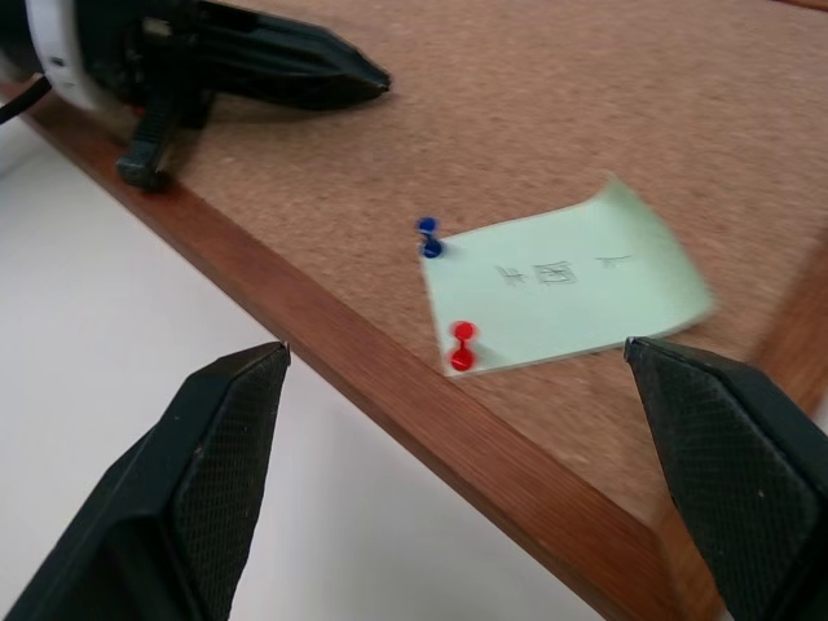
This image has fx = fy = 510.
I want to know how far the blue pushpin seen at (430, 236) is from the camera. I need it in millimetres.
158
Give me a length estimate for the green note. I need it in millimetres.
80
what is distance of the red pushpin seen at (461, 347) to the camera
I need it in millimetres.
138
